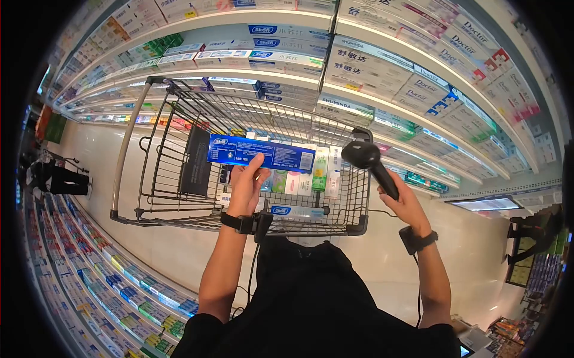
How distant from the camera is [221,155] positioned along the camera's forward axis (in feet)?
1.11

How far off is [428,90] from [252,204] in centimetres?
56.6

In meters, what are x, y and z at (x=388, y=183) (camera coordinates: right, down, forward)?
(0.195, -0.004, 0.354)

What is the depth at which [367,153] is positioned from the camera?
348mm

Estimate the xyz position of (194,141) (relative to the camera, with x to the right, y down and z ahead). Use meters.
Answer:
(-0.393, -0.171, 0.620)

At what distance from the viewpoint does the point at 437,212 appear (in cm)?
141.7

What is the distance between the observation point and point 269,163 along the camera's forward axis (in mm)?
376

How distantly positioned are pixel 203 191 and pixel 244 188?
43.9cm

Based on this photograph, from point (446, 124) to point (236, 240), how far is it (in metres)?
0.76

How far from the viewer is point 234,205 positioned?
0.34 m

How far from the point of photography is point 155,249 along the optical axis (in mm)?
1203

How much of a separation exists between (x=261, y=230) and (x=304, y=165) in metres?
0.17

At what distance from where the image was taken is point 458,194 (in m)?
1.00

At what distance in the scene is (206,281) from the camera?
0.29 meters

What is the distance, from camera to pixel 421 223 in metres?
0.31

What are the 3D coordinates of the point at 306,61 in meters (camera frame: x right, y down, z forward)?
(0.031, -0.369, 0.454)

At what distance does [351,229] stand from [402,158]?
24.95 inches

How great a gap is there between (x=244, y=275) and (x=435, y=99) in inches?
40.40
